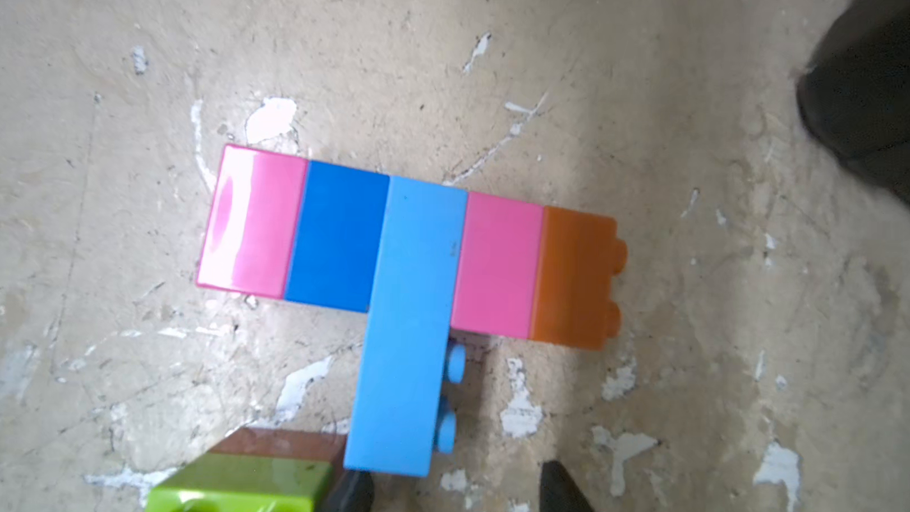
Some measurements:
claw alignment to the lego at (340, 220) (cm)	2.7 to the left and 5.8 up
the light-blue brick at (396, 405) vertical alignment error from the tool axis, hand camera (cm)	2.4 up
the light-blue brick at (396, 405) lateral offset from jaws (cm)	1.3 to the left
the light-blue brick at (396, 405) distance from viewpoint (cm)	8.6
